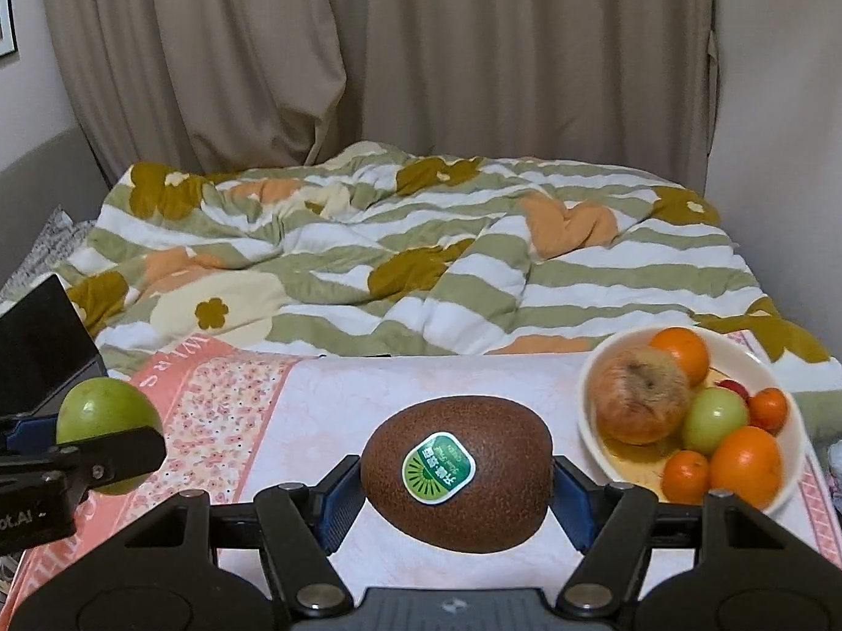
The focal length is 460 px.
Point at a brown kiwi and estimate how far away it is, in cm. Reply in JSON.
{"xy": [456, 476], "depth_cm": 11.2}
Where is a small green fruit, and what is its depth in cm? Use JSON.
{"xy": [716, 417], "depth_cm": 28.3}
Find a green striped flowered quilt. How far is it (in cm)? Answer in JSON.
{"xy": [422, 255], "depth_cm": 82.7}
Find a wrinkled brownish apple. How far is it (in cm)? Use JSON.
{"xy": [642, 402], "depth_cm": 28.6}
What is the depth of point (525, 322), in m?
0.732
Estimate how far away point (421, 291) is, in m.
0.727
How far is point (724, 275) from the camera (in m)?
0.762
